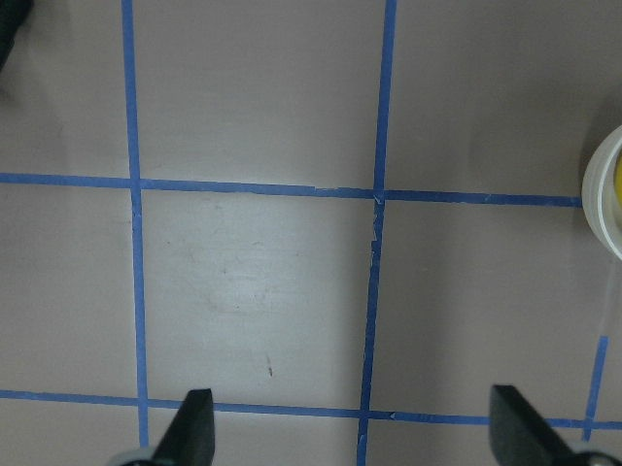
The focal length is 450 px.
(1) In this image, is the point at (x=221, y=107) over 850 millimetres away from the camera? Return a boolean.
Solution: False
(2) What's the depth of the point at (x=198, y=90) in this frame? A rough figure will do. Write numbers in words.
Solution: Four hundred twenty-two millimetres.
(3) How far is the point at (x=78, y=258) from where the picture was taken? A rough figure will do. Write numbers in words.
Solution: Four hundred fifty-eight millimetres.
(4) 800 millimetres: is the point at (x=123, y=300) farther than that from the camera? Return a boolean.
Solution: False
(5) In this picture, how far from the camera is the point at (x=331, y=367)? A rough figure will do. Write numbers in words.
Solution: Four hundred seventy-four millimetres.
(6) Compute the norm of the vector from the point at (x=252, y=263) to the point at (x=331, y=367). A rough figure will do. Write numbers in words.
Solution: One hundred thirty-nine millimetres.
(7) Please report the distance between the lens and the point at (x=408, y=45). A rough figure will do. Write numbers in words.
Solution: Four hundred nine millimetres.
